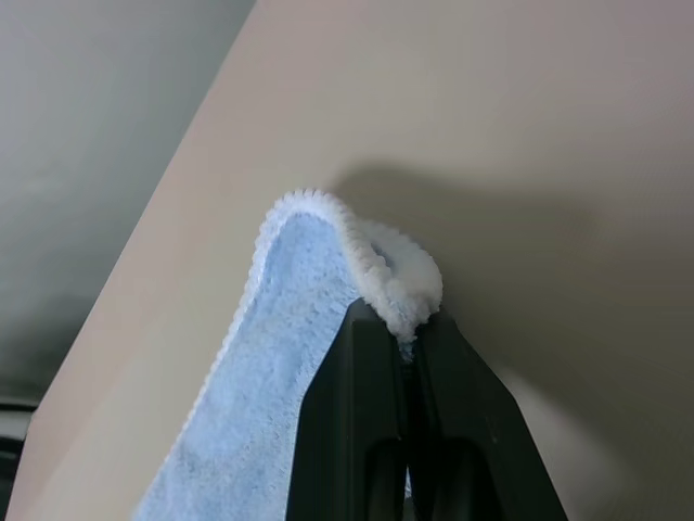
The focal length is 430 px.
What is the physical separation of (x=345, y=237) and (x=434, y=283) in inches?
0.87

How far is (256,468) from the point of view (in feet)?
0.460

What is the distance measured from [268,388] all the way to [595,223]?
102mm

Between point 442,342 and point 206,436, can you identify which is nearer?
point 442,342

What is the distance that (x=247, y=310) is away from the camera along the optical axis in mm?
137

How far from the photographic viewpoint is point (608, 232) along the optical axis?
3.39 inches

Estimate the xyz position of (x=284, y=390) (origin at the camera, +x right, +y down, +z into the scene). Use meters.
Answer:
(-0.017, 0.040, 0.131)

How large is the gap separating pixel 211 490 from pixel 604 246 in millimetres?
152

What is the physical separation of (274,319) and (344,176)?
5.5 centimetres

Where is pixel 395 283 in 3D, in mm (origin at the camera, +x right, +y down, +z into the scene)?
(10, 4, 80)

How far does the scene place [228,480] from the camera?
0.494 ft

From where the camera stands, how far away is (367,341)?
0.233 feet

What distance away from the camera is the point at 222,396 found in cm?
15.1

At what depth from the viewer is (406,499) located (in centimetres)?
6.9

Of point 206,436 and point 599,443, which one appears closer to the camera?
point 599,443

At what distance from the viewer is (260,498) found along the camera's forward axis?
13.9cm

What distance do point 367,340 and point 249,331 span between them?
0.078m

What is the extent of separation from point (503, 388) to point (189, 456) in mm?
145

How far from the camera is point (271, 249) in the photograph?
12.4cm

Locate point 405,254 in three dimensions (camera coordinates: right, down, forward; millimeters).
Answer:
(13, -1, 90)

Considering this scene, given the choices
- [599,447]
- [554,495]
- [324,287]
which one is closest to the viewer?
[554,495]

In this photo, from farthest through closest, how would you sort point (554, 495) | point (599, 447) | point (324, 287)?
1. point (324, 287)
2. point (599, 447)
3. point (554, 495)

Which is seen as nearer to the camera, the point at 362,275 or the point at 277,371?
the point at 362,275
